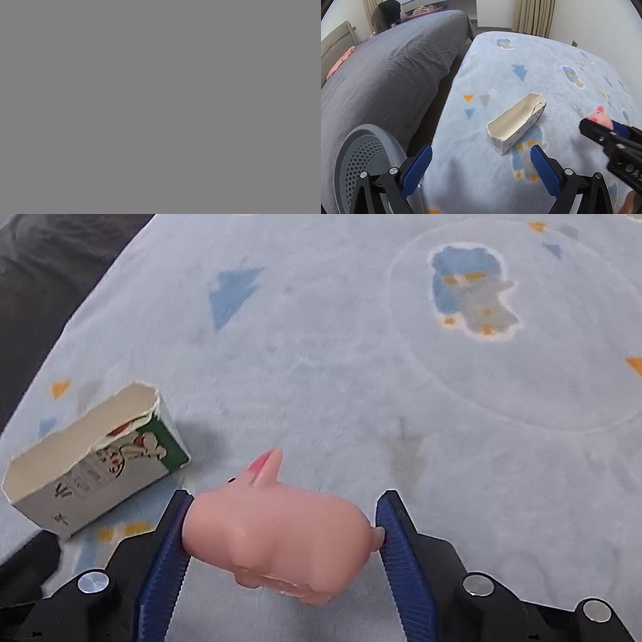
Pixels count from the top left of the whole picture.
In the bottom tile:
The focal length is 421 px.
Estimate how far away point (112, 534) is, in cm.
17.6
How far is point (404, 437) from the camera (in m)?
0.179
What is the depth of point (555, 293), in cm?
21.0
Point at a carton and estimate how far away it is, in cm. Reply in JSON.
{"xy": [99, 474], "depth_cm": 16.6}
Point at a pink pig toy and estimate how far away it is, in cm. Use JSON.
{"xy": [284, 542], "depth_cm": 9.9}
